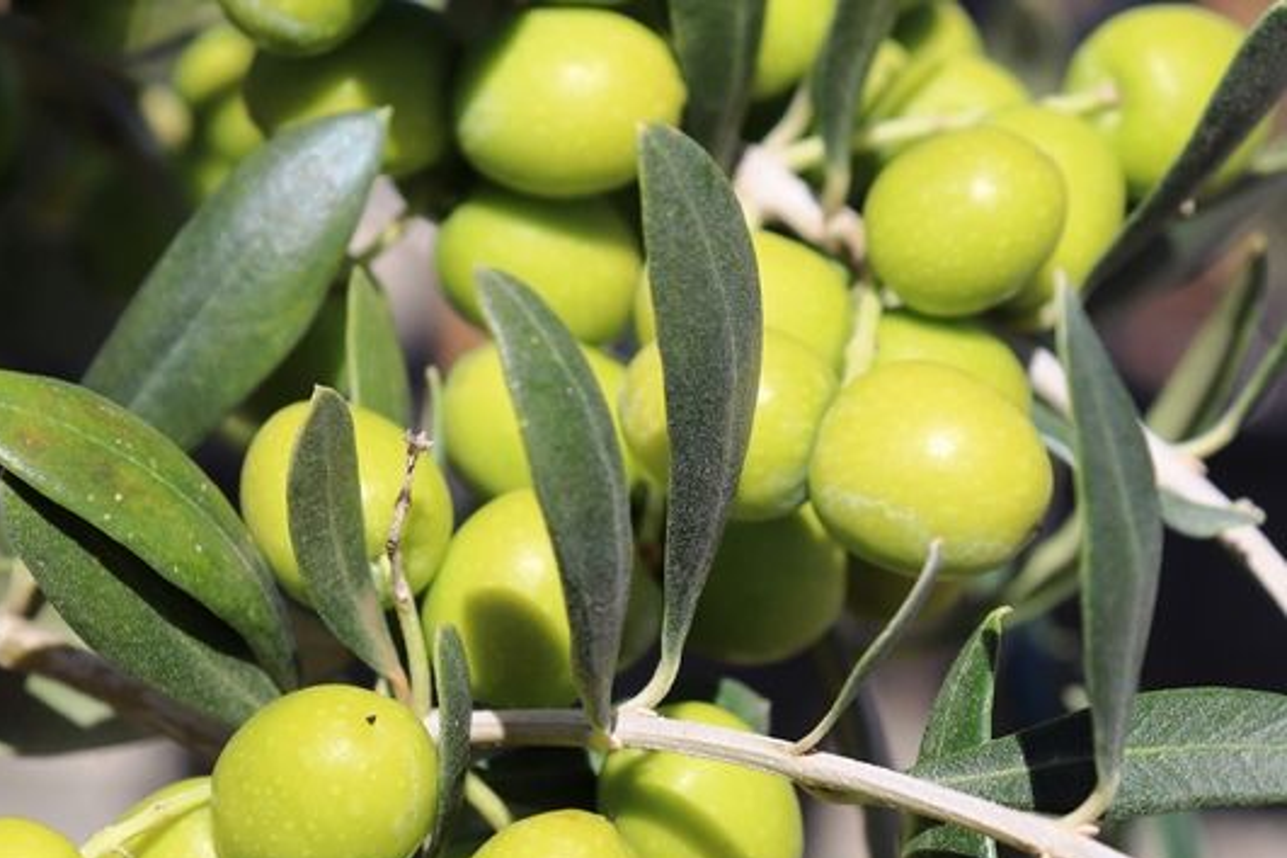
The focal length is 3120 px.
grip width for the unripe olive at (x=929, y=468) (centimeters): 2
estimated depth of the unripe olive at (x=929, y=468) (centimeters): 28
